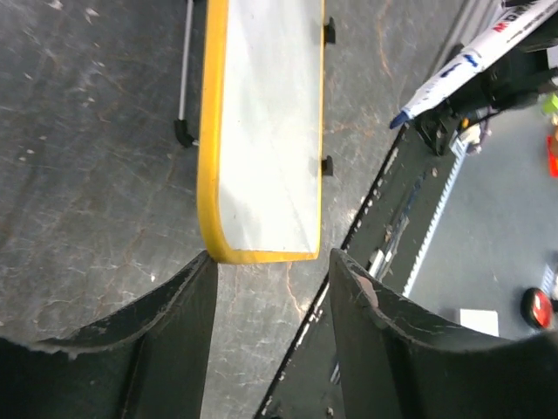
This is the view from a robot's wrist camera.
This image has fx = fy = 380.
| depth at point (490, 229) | 25 inches |
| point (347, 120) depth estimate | 18 inches |
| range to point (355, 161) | 18 inches |
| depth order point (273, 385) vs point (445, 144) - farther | point (445, 144) |
